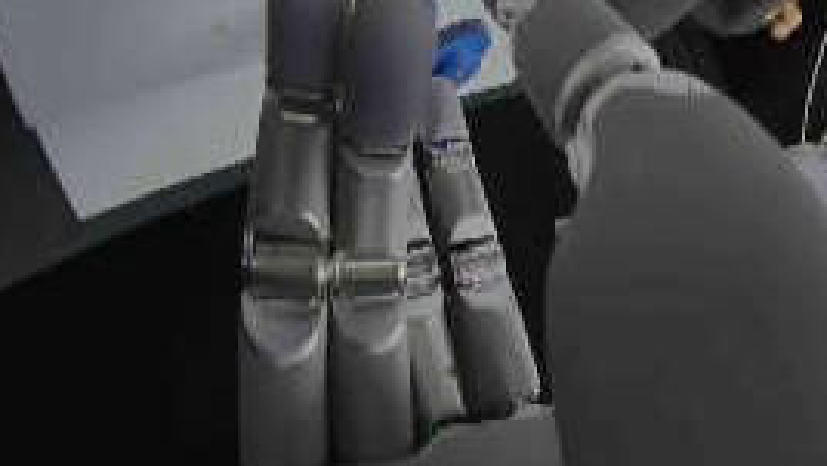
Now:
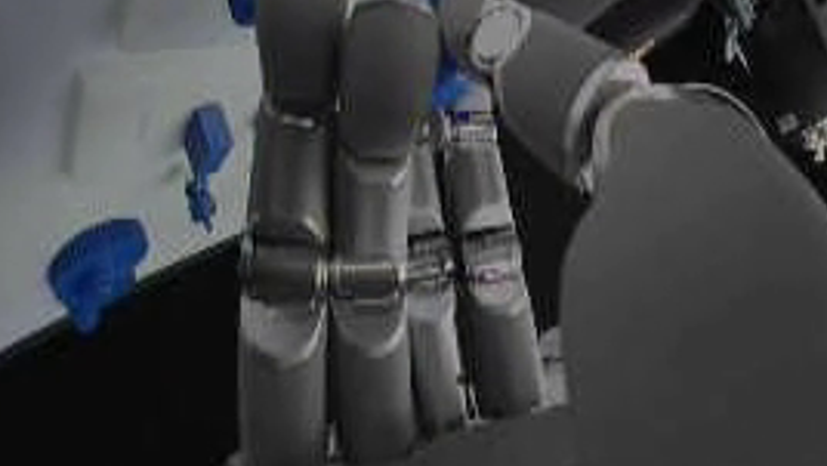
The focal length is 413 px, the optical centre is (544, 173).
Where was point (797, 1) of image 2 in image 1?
out of view
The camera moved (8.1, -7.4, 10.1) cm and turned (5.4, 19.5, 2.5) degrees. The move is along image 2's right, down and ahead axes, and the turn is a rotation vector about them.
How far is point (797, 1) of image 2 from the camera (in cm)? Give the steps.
In image 1: out of view, so can't triangulate
Estimated depth ≈ 91.5 cm
